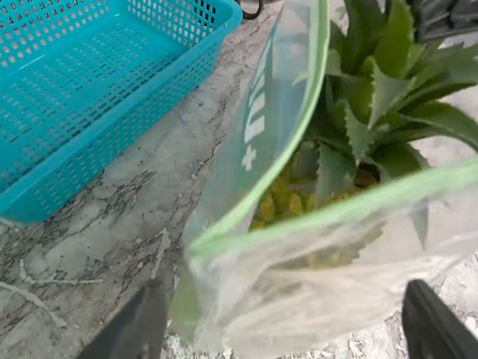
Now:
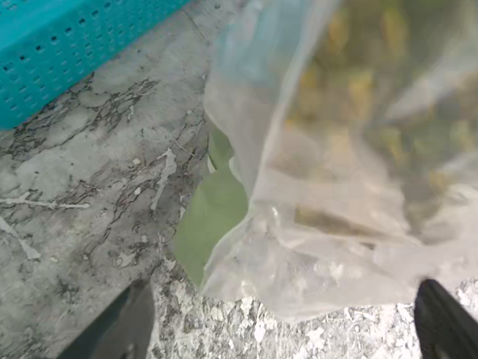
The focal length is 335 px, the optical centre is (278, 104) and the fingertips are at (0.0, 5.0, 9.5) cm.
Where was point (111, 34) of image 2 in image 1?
[119, 140]
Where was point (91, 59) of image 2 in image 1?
[103, 161]
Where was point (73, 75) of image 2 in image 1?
[89, 175]
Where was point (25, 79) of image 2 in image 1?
[57, 185]
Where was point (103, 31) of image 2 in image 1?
[114, 139]
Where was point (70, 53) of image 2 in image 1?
[89, 161]
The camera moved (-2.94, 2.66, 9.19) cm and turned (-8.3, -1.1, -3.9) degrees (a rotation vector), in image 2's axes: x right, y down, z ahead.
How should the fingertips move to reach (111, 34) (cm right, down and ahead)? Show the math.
In image 1: (119, 140)
Lens distortion: small, but non-square pixels can throw off triangulation
Estimated depth ≈ 27.5 cm
Right of the camera ≈ -13.8 cm
Down from the camera ≈ -5.4 cm
From the fingertips = (right, down, depth) - fingertips = (-13.8, -5.4, 27.5) - (0.0, 5.0, 9.5) = (-13.8, -10.4, 18.0) cm
If I closed now, would that point be between the fingertips? no
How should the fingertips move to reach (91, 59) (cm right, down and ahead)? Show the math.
In image 1: (103, 161)
Lens distortion: small, but non-square pixels can throw off triangulation
Estimated depth ≈ 28.0 cm
Right of the camera ≈ -15.7 cm
Down from the camera ≈ -3.6 cm
From the fingertips = (right, down, depth) - fingertips = (-15.7, -3.6, 28.0) - (0.0, 5.0, 9.5) = (-15.7, -8.6, 18.5) cm
If I closed now, would that point be between the fingertips? no
